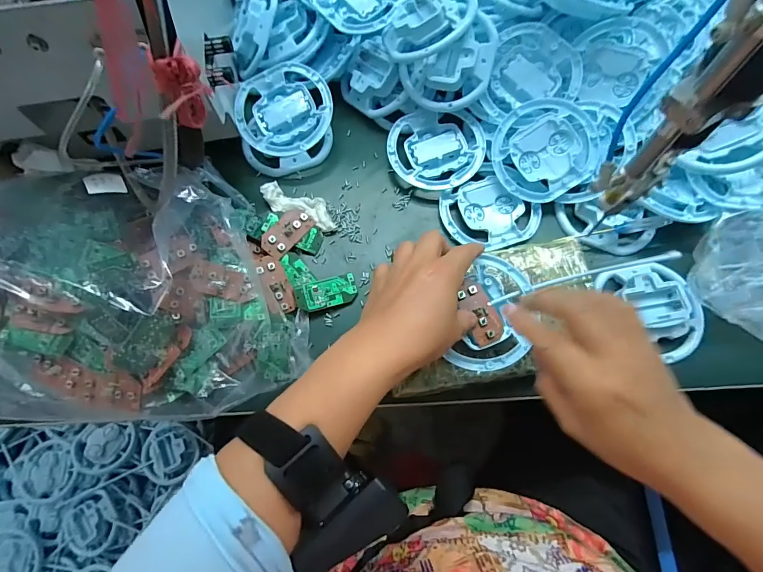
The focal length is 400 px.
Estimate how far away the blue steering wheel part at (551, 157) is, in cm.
42.3
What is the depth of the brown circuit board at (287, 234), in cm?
41.4
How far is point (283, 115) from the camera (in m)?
0.44
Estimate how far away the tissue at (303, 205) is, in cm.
43.7
